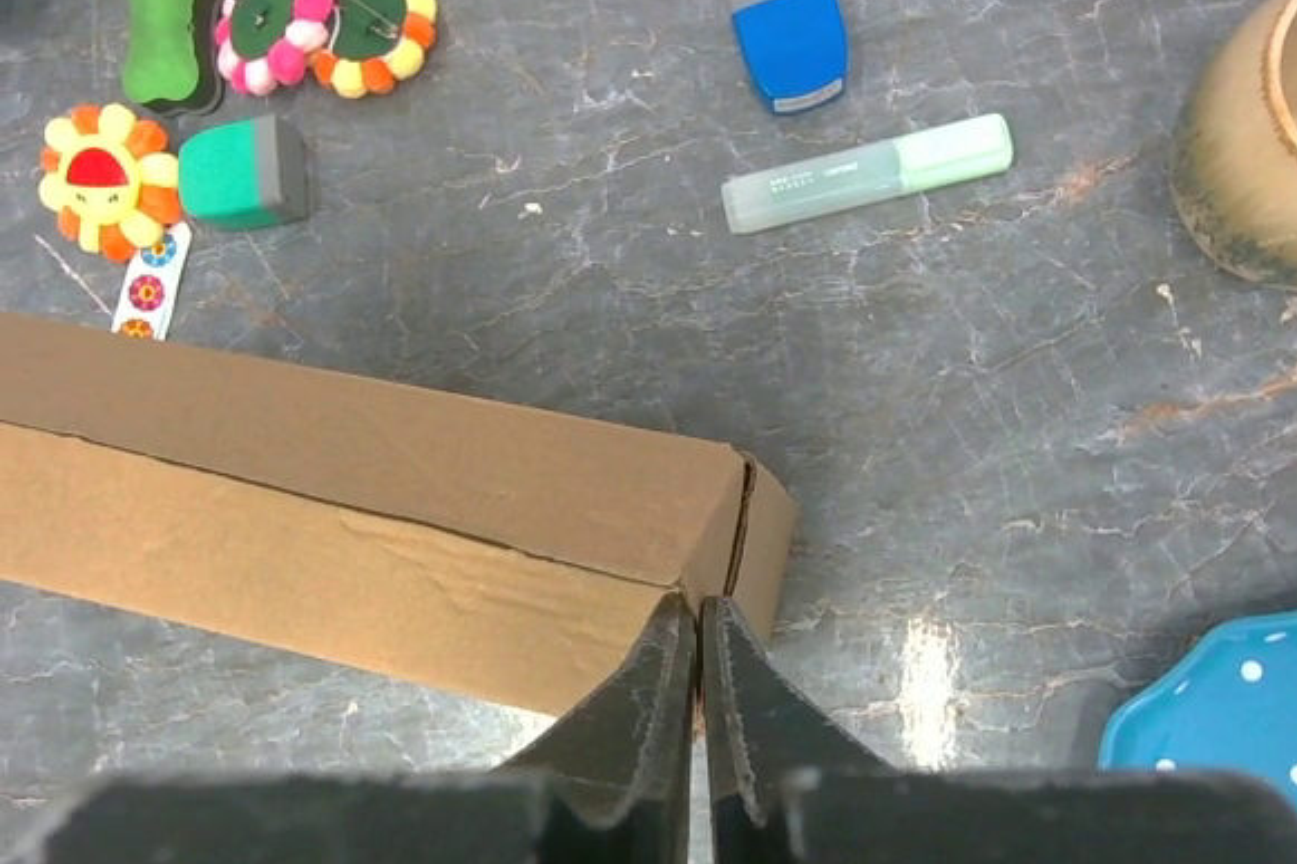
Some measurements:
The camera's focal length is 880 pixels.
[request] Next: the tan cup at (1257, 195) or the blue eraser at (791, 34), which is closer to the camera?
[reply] Should be the tan cup.
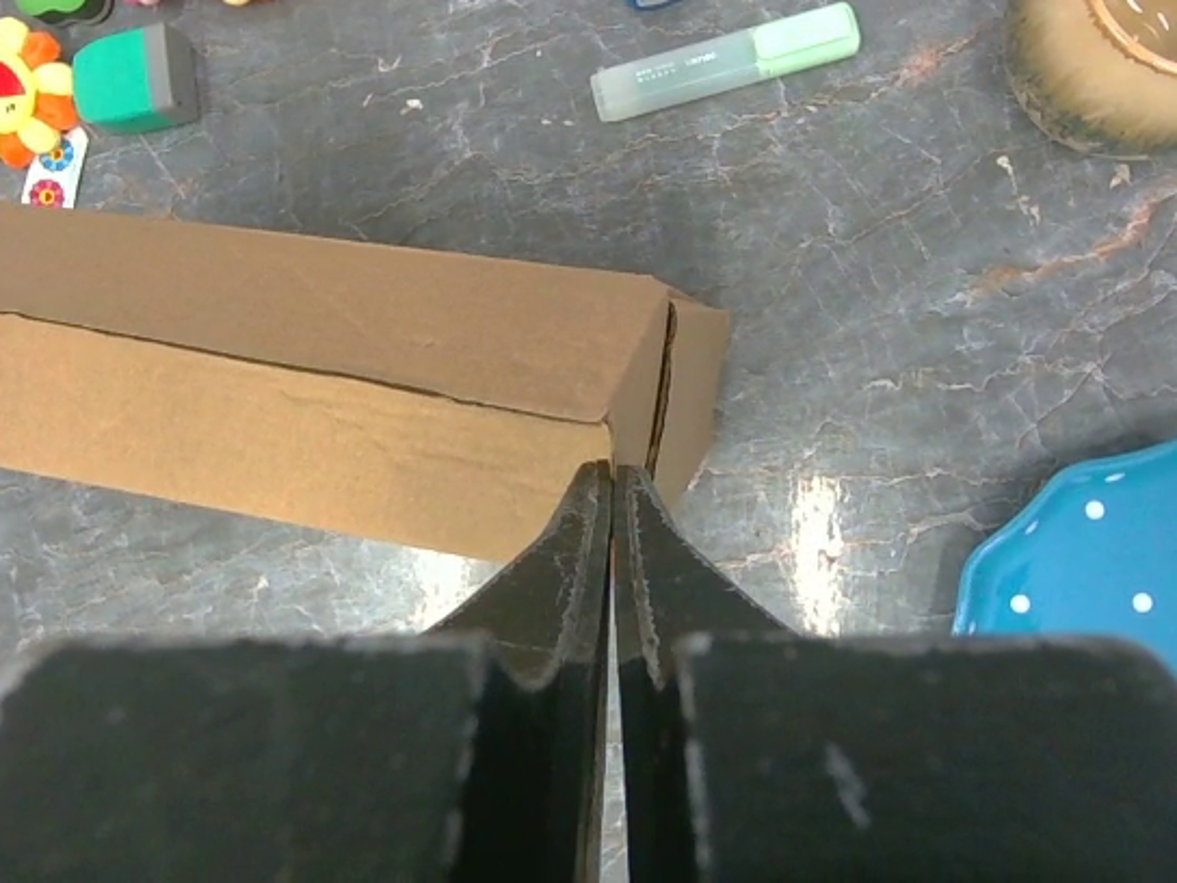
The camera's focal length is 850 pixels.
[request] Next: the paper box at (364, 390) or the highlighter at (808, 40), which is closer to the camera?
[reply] Should be the paper box.
